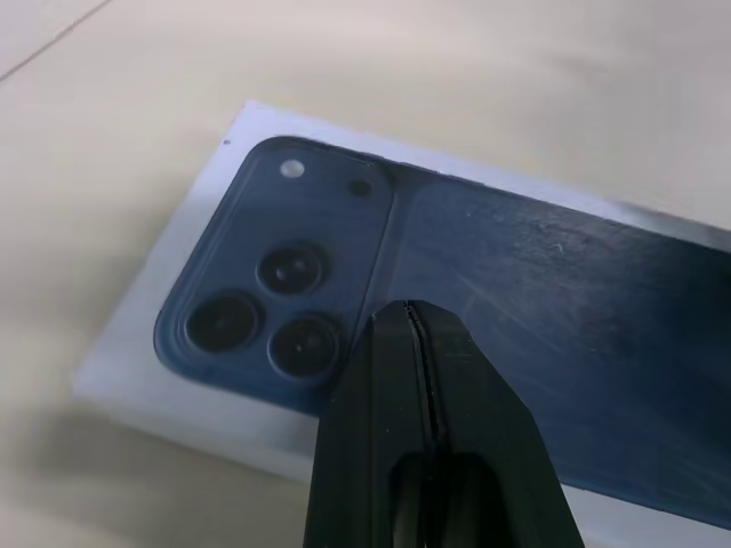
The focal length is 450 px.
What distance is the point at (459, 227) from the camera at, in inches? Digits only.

4.8

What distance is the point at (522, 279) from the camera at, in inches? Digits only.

4.5

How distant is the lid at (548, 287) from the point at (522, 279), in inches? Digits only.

0.3

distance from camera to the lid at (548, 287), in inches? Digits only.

4.5

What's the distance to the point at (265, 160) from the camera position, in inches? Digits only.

4.9

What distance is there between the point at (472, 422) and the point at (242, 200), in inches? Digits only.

3.3

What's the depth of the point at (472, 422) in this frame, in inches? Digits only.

2.4

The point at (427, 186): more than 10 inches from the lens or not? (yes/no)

no

